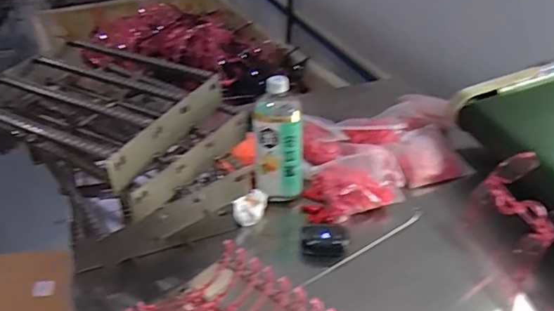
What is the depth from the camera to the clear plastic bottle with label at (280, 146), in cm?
86.3
